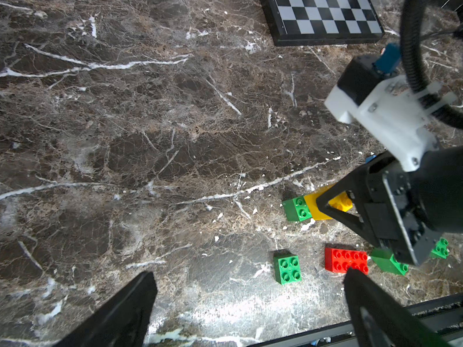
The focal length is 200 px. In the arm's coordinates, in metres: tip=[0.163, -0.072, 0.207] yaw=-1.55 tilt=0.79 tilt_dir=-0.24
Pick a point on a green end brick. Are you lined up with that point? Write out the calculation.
Green end brick: at (285, 262)
Spot straight below the gripper: (211, 246)
Gap right in the image ≈ 0.105 m
Gap up in the image ≈ -0.021 m
Image right, in the arm's axes = (cos(yaw), sin(yaw)) = (cos(-1.55), sin(-1.55)) = (0.021, -1.000)
Image up, in the arm's axes = (-sin(yaw), cos(yaw)) = (1.000, 0.021)
Move = gap right · image right + gap up · image up = 0.105 · (0.021, -1.000) + (-0.021) · (1.000, 0.021) = (-0.019, -0.105) m
New position = tip + move = (0.163, -0.072) + (-0.019, -0.105) = (0.144, -0.177) m
Length of the move = √((-0.019)² + (-0.105)²) = 0.107 m
Lined up (within 0.02 m)? 0.107 ≥ 0.02, so no
